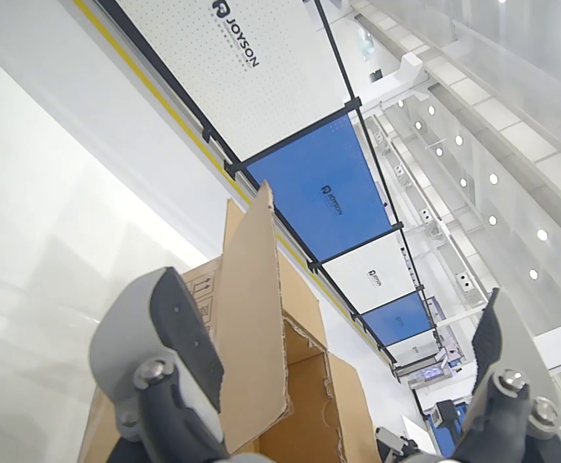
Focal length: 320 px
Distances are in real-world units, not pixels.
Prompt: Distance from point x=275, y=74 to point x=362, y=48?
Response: 9.85 metres

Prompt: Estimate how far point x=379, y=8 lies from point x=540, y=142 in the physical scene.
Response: 7.13 metres

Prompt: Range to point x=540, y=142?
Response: 7.29 metres

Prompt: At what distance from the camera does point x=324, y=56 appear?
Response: 2.24 metres

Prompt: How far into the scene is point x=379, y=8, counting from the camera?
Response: 10.91 metres

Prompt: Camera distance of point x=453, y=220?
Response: 9.25 metres

